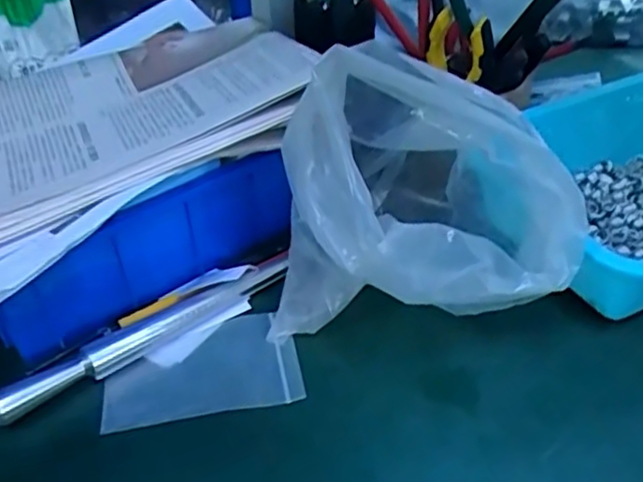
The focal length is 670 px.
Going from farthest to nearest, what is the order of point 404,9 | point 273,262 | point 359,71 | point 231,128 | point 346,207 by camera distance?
point 404,9 → point 273,262 → point 231,128 → point 359,71 → point 346,207

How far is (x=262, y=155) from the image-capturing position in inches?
18.72

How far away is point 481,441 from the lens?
386 mm

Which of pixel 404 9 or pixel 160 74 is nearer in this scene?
pixel 160 74

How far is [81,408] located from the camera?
1.409ft

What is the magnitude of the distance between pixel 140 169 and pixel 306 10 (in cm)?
19.5

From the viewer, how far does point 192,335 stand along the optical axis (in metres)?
0.465

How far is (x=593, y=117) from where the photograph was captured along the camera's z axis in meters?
0.574

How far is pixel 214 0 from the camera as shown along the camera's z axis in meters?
1.943

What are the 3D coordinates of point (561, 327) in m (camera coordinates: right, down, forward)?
(0.158, 0.057, 0.439)

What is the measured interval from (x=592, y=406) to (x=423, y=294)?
0.428 feet

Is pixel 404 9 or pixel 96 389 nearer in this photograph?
pixel 96 389

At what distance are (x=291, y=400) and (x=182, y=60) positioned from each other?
29.0cm

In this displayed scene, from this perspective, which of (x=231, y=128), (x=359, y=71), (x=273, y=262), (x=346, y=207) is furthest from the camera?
(x=273, y=262)

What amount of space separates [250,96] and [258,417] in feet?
0.672

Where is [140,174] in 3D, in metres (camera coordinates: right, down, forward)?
(-0.117, -0.043, 0.429)

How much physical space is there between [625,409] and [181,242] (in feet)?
1.090

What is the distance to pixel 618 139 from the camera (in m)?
0.579

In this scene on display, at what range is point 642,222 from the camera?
0.500 metres

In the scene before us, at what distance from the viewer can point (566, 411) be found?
15.68 inches

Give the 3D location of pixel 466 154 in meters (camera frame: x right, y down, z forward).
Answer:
(0.097, -0.058, 0.446)

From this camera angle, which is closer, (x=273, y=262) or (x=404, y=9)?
(x=273, y=262)
